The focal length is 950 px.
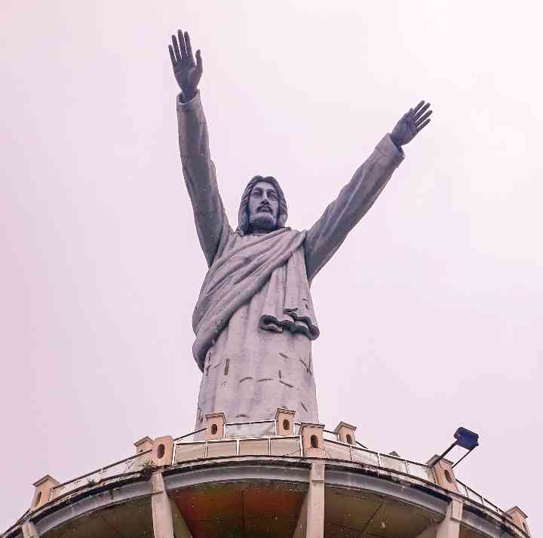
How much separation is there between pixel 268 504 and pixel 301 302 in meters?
8.42

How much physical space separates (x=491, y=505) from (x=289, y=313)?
8117 mm

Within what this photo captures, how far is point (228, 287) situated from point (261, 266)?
1.22 metres

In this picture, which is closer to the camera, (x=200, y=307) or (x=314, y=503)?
(x=314, y=503)

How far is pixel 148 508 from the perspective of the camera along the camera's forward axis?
17734 mm

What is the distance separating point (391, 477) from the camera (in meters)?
17.5

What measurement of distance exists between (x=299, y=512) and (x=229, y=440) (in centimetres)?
189

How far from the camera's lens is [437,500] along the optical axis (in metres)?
17.7

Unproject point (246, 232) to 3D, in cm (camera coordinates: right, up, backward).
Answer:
(-78, 111, -2934)

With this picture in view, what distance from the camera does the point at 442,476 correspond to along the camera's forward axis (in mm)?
18172

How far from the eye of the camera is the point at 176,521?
1767 cm

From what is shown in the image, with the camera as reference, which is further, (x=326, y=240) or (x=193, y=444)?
(x=326, y=240)

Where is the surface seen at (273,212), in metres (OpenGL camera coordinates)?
(0.06, 1.75, -29.55)

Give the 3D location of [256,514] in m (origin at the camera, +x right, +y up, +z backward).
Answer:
(-0.28, -4.64, -18.03)

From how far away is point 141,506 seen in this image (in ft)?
58.0

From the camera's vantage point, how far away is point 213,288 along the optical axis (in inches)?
1031

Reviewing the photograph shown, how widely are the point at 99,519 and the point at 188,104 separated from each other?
12864 mm

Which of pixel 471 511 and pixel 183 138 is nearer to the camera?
pixel 471 511

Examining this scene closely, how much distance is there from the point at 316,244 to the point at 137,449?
11210 mm

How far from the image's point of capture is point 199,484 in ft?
56.3
